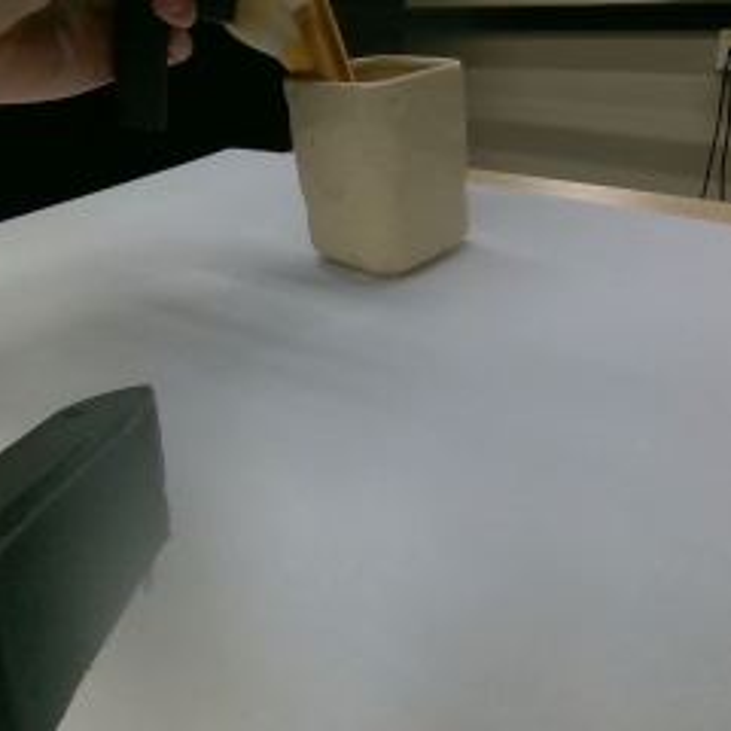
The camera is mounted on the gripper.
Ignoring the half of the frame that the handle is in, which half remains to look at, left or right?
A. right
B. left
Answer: A. right
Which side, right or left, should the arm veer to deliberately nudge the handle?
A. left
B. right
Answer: A. left
